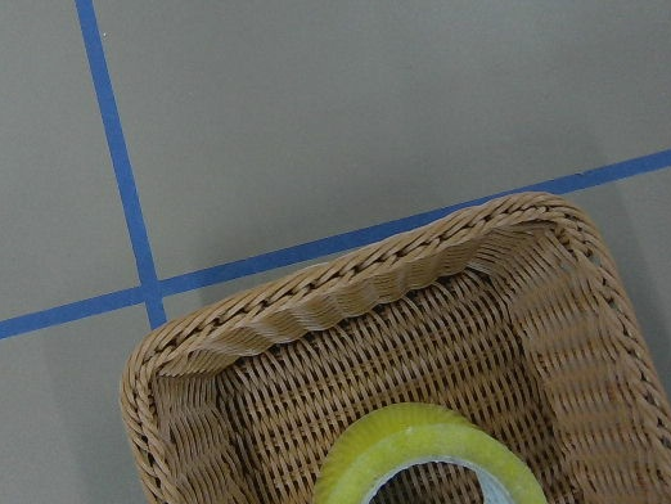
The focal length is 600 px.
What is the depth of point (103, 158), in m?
0.37
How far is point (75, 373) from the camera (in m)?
0.35
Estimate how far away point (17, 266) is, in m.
0.36
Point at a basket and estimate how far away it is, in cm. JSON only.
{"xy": [490, 313], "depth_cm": 34.3}
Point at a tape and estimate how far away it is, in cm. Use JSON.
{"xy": [399, 437], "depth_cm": 28.6}
